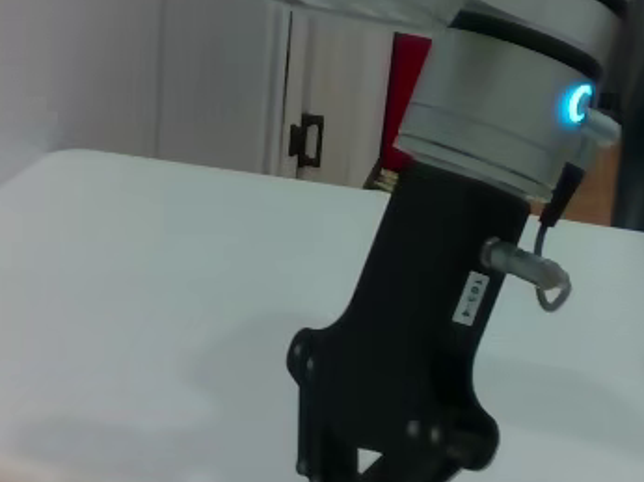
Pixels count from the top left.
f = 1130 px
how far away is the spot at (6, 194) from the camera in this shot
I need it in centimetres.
72.8 cm
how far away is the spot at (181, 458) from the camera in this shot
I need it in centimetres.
47.0 cm
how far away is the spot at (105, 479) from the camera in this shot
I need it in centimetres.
45.1 cm
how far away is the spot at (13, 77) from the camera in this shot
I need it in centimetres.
75.3 cm
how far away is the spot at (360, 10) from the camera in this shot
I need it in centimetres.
30.5 cm
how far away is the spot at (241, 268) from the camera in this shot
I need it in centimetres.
65.4 cm
